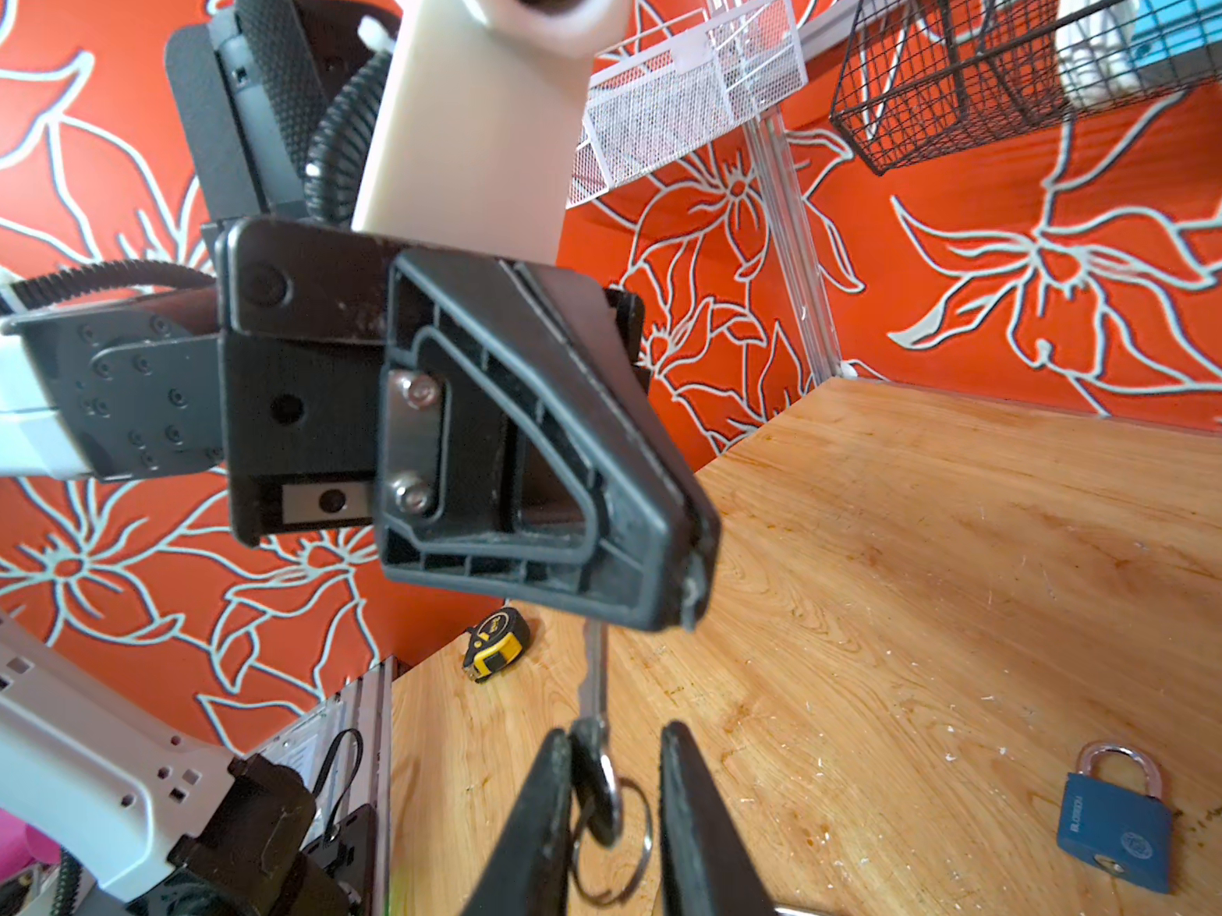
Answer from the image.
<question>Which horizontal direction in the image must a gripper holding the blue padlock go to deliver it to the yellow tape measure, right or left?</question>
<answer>left</answer>
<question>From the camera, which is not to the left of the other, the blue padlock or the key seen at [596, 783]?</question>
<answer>the blue padlock</answer>
